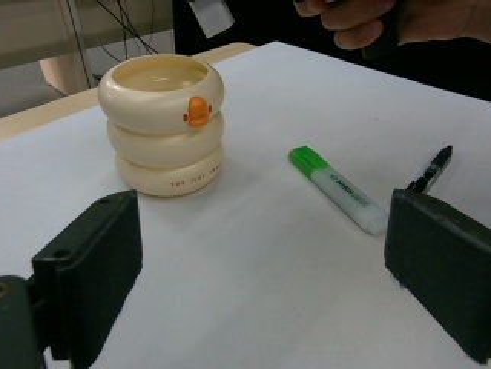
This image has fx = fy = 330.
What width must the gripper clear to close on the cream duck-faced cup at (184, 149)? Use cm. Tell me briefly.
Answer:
The cream duck-faced cup at (184, 149) is approximately 9.5cm in width.
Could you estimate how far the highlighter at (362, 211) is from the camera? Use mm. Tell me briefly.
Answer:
The distance from the camera to the highlighter at (362, 211) is 276mm.
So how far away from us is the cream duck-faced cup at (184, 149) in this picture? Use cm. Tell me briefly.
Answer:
The cream duck-faced cup at (184, 149) lies at roughly 26.9cm from the camera.
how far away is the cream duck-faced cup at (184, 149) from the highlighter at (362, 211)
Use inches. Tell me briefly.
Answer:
distance from the highlighter at (362, 211) to the cream duck-faced cup at (184, 149) is roughly 6.1in
